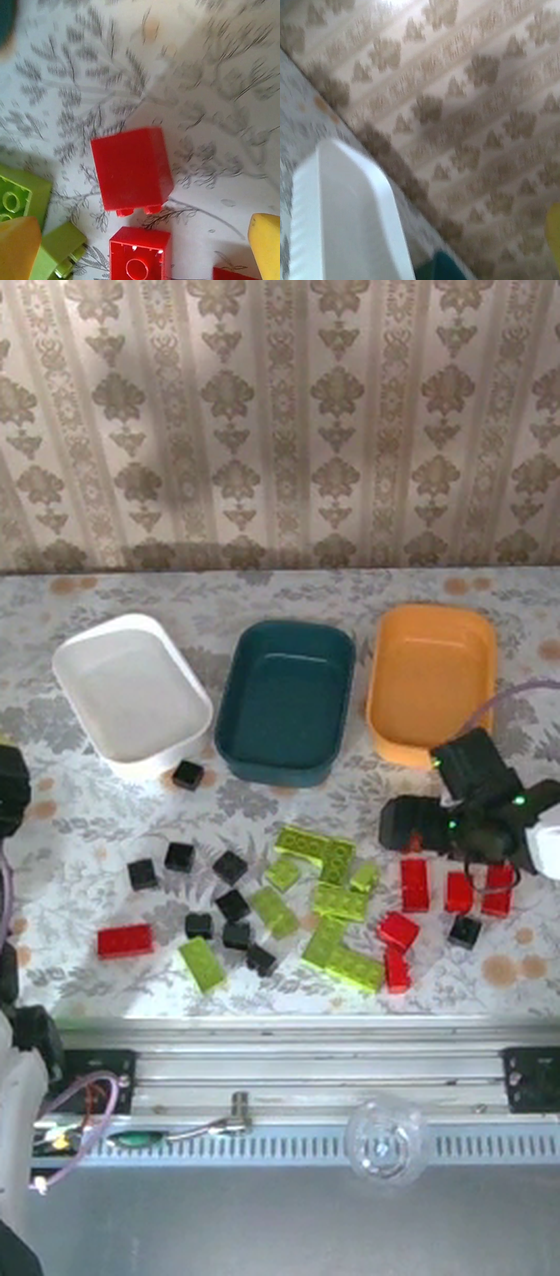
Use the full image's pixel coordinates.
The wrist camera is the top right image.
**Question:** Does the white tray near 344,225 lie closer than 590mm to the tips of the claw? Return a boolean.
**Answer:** true

